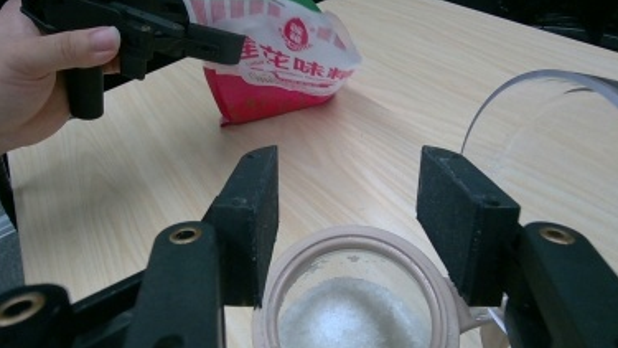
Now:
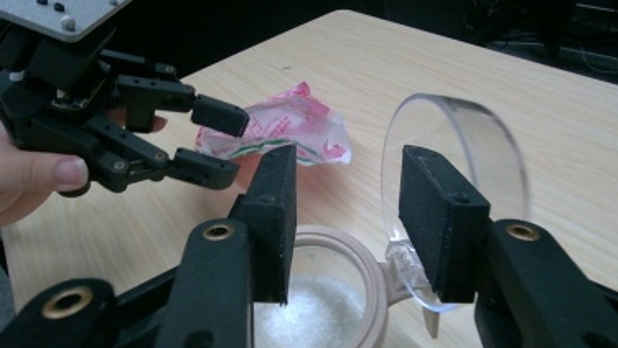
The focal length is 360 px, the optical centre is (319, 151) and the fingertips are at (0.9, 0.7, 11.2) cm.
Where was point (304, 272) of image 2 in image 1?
[343, 277]
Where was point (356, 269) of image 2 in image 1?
[414, 282]
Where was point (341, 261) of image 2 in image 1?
[392, 269]
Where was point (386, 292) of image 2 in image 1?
[457, 317]
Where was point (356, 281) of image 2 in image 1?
[408, 292]
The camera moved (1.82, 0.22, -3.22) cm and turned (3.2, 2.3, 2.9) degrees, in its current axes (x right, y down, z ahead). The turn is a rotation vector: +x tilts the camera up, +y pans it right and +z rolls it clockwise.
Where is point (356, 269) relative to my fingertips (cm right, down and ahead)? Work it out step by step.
Match in image 1: (414, 282)
Lens distortion: small
Corrected for the turn = (414, 282) rotated by (-3.2, -2.3, -2.9) degrees = (408, 299)
Disparity in x = 408 - 356 = 52 px
Pixels from centre = 408 - 319 = 89 px
Depth = (focal length * move right - pixels from centre * move ahead) / disparity = (360 * 1.82 - 89 * (-3.22)) / 52 = (655.2 - (-286.58)) / 52 = 941.78 / 52 = 18.1 cm
Right of the camera = (x - centre x) * depth / focal length = (356 - 319) * 18.1 / 360 = 1.9 cm
Down from the camera = (y - centre y) * depth / focal length = (269 - 151) * 18.1 / 360 = 5.9 cm
From the fingertips = (right, down, depth) - fingertips = (1.9, 5.9, 18.1) - (0.9, 0.7, 11.2) = (1.0, 5.2, 6.9) cm
Between the fingers? no
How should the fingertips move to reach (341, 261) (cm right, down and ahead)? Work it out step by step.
Match in image 1: (392, 269)
Lens distortion: small
Corrected for the turn = (392, 269) rotated by (-3.2, -2.3, -2.9) degrees = (385, 287)
Disparity in x = 385 - 341 = 44 px
Pixels from centre = 385 - 319 = 66 px
Depth = (focal length * move right - pixels from centre * move ahead) / disparity = (360 * 1.82 - 66 * (-3.22)) / 44 = (655.2 - (-212.52)) / 44 = 867.72 / 44 = 19.7 cm
Right of the camera = (x - centre x) * depth / focal length = (341 - 319) * 19.7 / 360 = 1.2 cm
Down from the camera = (y - centre y) * depth / focal length = (261 - 151) * 19.7 / 360 = 6.0 cm
From the fingertips = (right, down, depth) - fingertips = (1.2, 6.0, 19.7) - (0.9, 0.7, 11.2) = (0.3, 5.3, 8.5) cm
Between the fingers? no
